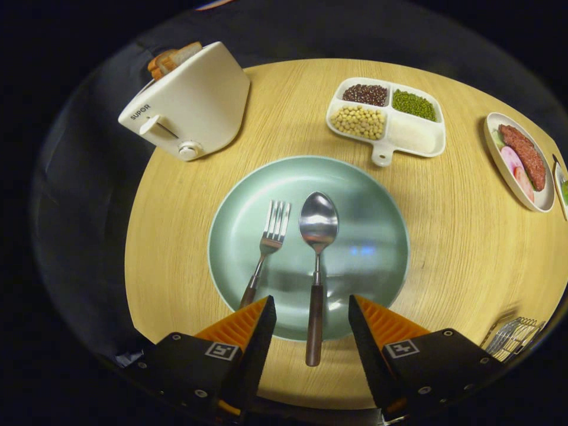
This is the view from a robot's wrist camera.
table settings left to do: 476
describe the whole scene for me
a light wooden table has a pale green plate in the middle with a fork and a spoon on it. a white toaster with bread sits at the upper left, and a white divided dish with beans is at the upper right. there's a dish of meat-like food over on the right, and the area around the table is dark.
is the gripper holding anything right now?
no, its jaws are open and empty
Assess if the pale green plate near (x=365, y=236) is at a larger distance from the camera than the fork near (x=270, y=236). Reply YES or NO.
NO
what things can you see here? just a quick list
toaster, plates, fork, spoon, divided dish, wire basket
From the camera, how far is the spoon near (x=318, y=246)? (Unit: m) Tell me briefly.
Roughly 0.192 meters from the viewpoint.
Distance from camera: which is greater, the point at (x=338, y=220) or the point at (x=202, y=258)? Answer in a sentence.
The point at (x=202, y=258) is further away.
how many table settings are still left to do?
there are 476 table settings left to do.
